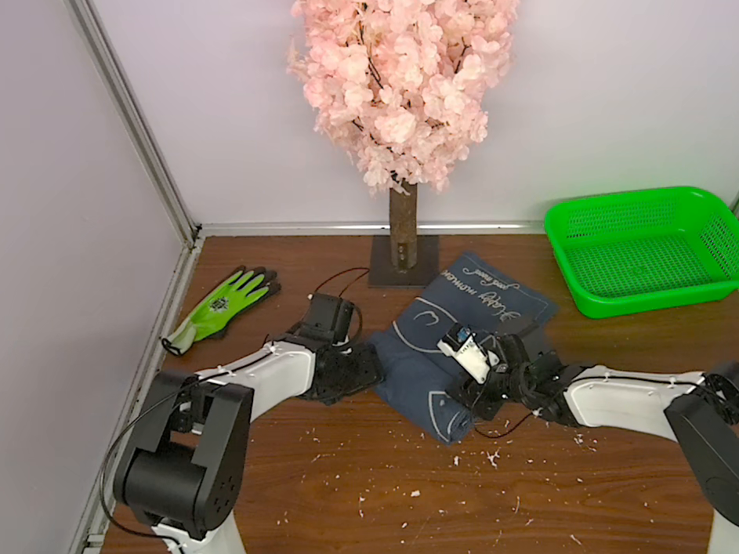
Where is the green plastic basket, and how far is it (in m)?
(657, 249), 1.186 m
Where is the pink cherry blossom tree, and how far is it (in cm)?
(396, 26), 68.0 cm
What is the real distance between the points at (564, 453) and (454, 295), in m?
0.363
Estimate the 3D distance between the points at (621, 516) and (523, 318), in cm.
34.2
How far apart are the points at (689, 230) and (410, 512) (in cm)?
80.8
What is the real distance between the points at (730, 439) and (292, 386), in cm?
46.0
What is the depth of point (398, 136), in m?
0.747
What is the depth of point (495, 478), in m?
0.884
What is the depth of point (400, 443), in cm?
92.8
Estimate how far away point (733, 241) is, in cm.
111.3
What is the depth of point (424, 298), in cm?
110.6
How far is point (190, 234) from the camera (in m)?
1.254
